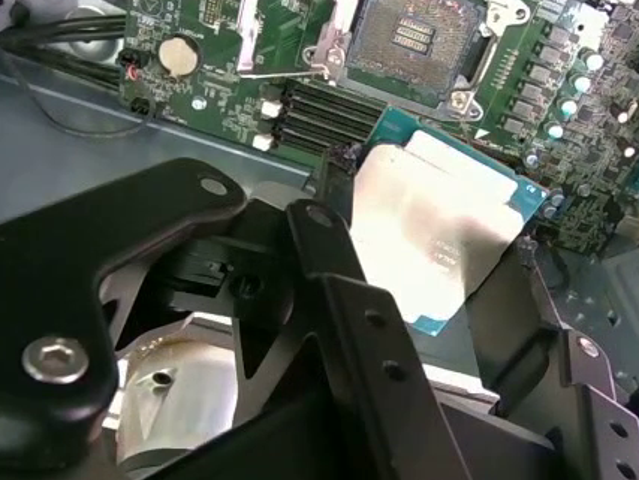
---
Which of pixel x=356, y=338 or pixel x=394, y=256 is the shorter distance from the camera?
Comparing how far pixel x=356, y=338 and pixel x=394, y=256 are from the camera, the nearer is pixel x=356, y=338.
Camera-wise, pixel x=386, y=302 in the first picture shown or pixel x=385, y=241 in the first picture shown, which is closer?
The nearer to the camera, of pixel x=386, y=302 in the first picture shown and pixel x=385, y=241 in the first picture shown, is pixel x=386, y=302 in the first picture shown.
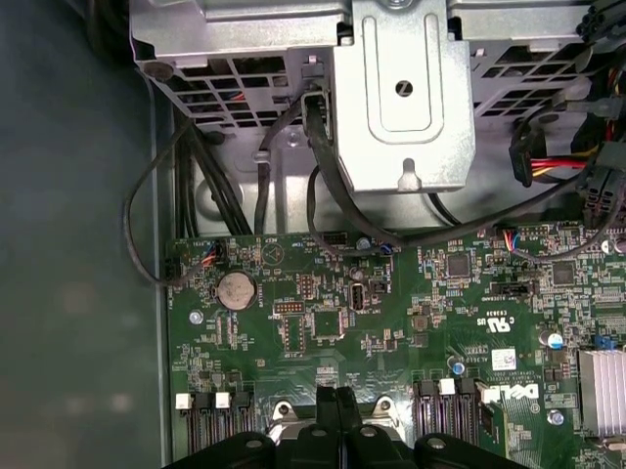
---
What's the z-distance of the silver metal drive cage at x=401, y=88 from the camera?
Along the camera's viewing axis, the silver metal drive cage at x=401, y=88 is 13.6 centimeters out.
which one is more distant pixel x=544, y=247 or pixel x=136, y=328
In this photo, of pixel x=544, y=247 and pixel x=136, y=328, the more distant one is pixel x=544, y=247.
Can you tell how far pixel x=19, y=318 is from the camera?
As far as I can tell, pixel x=19, y=318 is 11.2 centimeters from the camera.
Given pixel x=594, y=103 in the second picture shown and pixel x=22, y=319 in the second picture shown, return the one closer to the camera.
When pixel x=594, y=103 in the second picture shown and pixel x=22, y=319 in the second picture shown are compared by distance to the camera, the closer is pixel x=22, y=319 in the second picture shown.
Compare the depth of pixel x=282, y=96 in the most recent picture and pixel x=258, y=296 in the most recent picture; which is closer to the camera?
Depth-wise, of pixel x=282, y=96 in the most recent picture and pixel x=258, y=296 in the most recent picture, the nearer is pixel x=282, y=96 in the most recent picture.
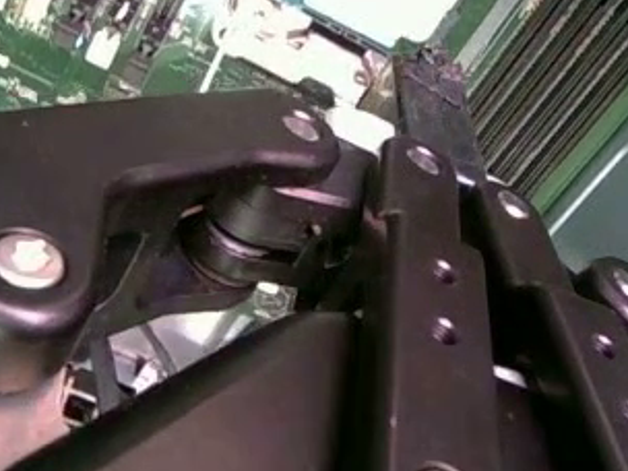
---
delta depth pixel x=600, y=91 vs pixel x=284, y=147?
Relative to the camera, pixel x=600, y=91 is deeper than pixel x=284, y=147 by 13.1 centimeters.
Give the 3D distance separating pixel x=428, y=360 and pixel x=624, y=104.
Pixel x=428, y=360 and pixel x=624, y=104 are 19.1 centimeters apart.
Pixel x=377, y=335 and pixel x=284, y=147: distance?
distance from pixel x=377, y=335 to pixel x=284, y=147 is roughly 3.5 centimeters
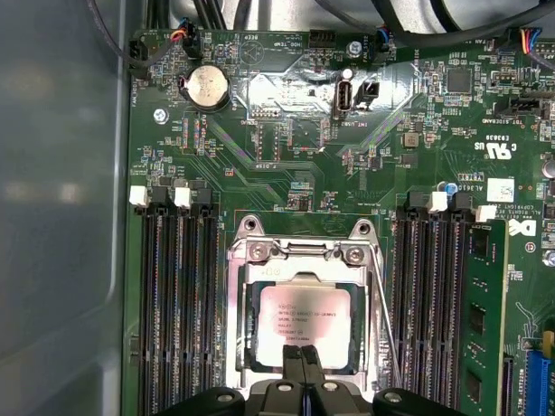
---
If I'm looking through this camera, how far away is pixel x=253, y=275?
The z-distance from the camera to pixel x=253, y=275 is 17.1 centimeters.
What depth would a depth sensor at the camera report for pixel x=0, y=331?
In this image, the depth of pixel x=0, y=331 is roughly 10.6 centimeters.
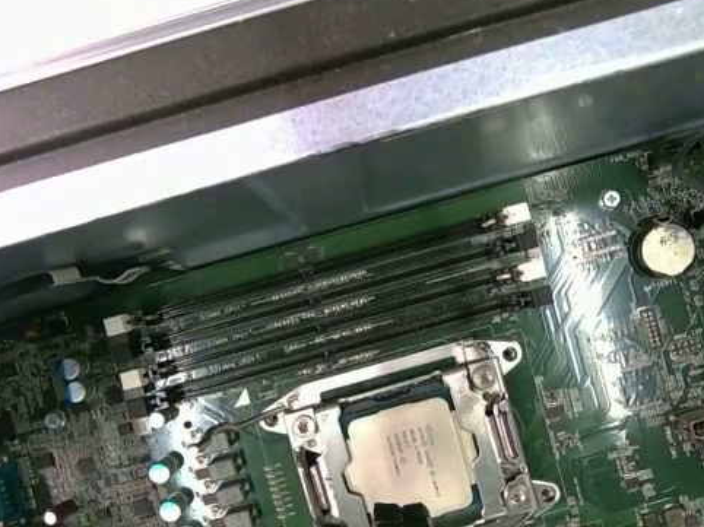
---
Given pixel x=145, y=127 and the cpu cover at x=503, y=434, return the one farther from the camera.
Between pixel x=145, y=127 and the cpu cover at x=503, y=434, the more distant from the lens is the cpu cover at x=503, y=434.
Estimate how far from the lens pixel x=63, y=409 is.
Pixel x=63, y=409 lies at roughly 22.3 centimeters from the camera.
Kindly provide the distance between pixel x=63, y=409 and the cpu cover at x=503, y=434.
Measured point to point, pixel x=63, y=409 and the cpu cover at x=503, y=434 are 16.9 centimeters apart.
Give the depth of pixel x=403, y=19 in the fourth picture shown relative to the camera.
As far as I can tell, pixel x=403, y=19 in the fourth picture shown is 18.7 centimeters from the camera.
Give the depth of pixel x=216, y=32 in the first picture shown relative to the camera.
Pixel x=216, y=32 in the first picture shown appears at a camera distance of 31.8 centimeters.
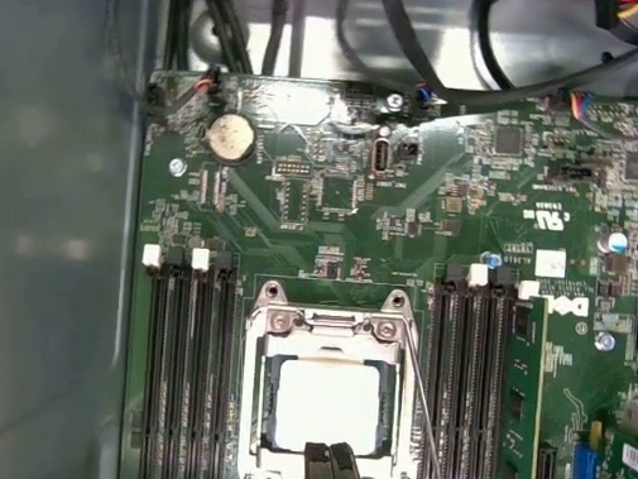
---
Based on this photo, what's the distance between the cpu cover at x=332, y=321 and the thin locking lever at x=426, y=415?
The 3D distance between the cpu cover at x=332, y=321 and the thin locking lever at x=426, y=415 comes to 5.8 centimeters.
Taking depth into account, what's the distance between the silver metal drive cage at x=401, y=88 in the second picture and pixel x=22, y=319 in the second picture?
Pixel x=22, y=319 in the second picture lies at a distance from the silver metal drive cage at x=401, y=88 in the second picture of about 14.2 centimeters.
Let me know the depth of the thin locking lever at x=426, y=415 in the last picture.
As far as I can tell, the thin locking lever at x=426, y=415 in the last picture is 21.8 centimeters from the camera.
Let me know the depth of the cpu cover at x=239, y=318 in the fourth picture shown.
The estimated depth of the cpu cover at x=239, y=318 in the fourth picture shown from the camera is 17.4 centimeters.
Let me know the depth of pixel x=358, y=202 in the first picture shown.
The camera depth at pixel x=358, y=202 in the first picture shown is 14.6 centimeters.
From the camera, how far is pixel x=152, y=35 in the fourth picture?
The camera is separated from pixel x=152, y=35 in the fourth picture by 17.9 centimeters.
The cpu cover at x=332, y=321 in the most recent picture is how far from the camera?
The distance between the lens and the cpu cover at x=332, y=321 in the most recent picture is 21.5 centimeters.
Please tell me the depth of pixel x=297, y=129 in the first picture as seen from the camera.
From where the picture was taken, pixel x=297, y=129 in the first picture is about 33.8 centimeters away.
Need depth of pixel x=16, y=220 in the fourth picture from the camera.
The range from the camera to pixel x=16, y=220 in the fourth picture is 11.1 centimeters.
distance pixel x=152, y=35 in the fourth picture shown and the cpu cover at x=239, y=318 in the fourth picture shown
From pixel x=152, y=35 in the fourth picture shown to the cpu cover at x=239, y=318 in the fourth picture shown it is 14.7 centimeters.
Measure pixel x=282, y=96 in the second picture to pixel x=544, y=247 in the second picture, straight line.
Going straight from pixel x=282, y=96 in the second picture to pixel x=544, y=247 in the second picture covers 16.3 centimeters.
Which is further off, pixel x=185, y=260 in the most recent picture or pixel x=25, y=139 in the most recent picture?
Ranking pixel x=185, y=260 in the most recent picture and pixel x=25, y=139 in the most recent picture by depth, the farther comes out as pixel x=185, y=260 in the most recent picture.
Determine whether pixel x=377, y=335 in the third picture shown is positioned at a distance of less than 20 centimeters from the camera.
yes
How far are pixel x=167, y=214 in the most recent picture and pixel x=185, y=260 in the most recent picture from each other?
The direct distance between pixel x=167, y=214 in the most recent picture and pixel x=185, y=260 in the most recent picture works out to 2.8 centimeters.
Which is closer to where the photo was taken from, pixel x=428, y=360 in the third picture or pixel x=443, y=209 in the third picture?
Of pixel x=428, y=360 in the third picture and pixel x=443, y=209 in the third picture, the lower depth value goes to pixel x=428, y=360 in the third picture.
